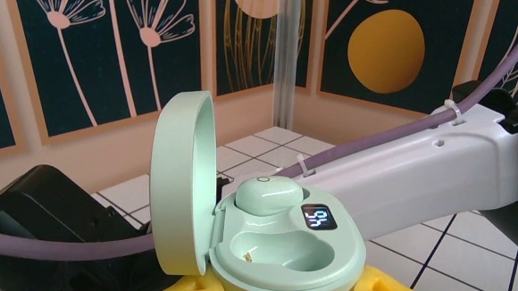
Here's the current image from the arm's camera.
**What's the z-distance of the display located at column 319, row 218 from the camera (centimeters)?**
10.2 cm or so.

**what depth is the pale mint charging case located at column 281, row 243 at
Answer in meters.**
0.096 m, roughly.

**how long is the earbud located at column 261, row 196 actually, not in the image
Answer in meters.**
I'd guess 0.021 m.

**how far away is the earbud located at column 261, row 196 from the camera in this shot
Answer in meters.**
0.107 m from the camera.

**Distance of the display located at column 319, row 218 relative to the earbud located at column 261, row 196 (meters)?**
I get 0.019 m.

